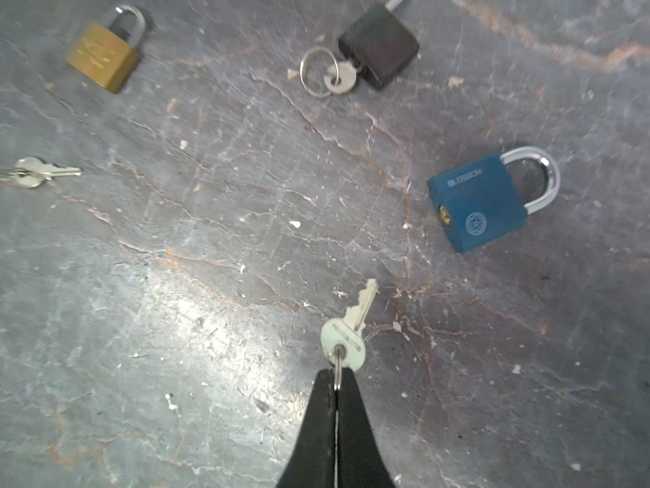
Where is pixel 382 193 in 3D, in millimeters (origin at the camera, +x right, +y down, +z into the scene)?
(30, -25, 143)

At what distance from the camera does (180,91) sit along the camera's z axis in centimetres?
14.7

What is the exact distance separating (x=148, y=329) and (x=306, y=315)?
0.080m

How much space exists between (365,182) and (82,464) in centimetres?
19.2

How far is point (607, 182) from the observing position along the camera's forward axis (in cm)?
14.0

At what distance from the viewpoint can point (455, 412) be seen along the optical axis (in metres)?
0.139

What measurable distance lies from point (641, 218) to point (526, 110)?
0.267 ft

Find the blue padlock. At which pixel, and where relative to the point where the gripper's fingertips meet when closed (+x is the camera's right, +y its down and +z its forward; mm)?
(480, 202), offset (72, -66, 31)

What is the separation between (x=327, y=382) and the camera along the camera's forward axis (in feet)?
0.279

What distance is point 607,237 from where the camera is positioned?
0.139m

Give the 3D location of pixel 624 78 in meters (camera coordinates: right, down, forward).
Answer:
(0.166, -0.086, 0.141)

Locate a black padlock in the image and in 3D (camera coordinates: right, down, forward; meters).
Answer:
[378,44], at (0.028, -0.096, 0.135)

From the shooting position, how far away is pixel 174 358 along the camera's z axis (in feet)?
0.470

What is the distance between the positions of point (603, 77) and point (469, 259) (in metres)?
0.122

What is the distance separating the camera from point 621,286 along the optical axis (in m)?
0.138

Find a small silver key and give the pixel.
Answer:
[347,334]

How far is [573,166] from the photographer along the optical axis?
140 mm
